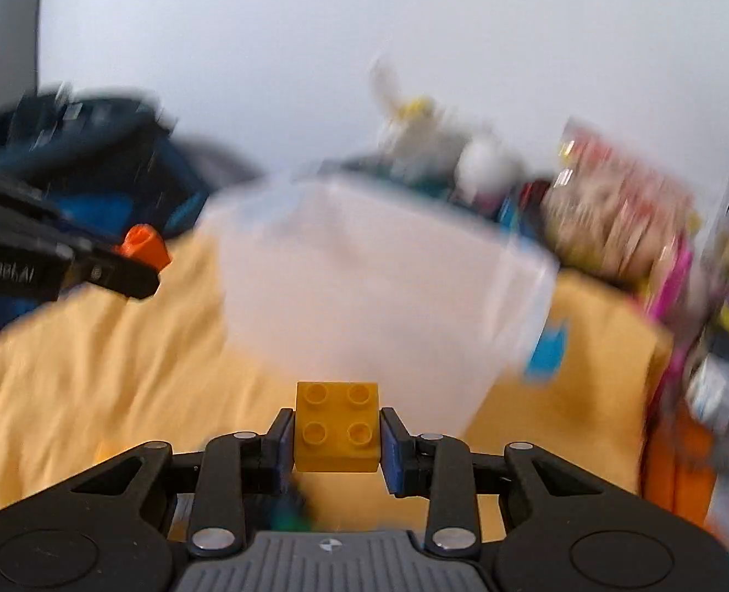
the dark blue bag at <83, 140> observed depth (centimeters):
49
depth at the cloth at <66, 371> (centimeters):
31
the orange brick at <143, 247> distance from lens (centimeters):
15
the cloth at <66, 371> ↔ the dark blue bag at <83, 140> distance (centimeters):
39
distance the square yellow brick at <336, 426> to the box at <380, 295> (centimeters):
13
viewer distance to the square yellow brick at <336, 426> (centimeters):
13
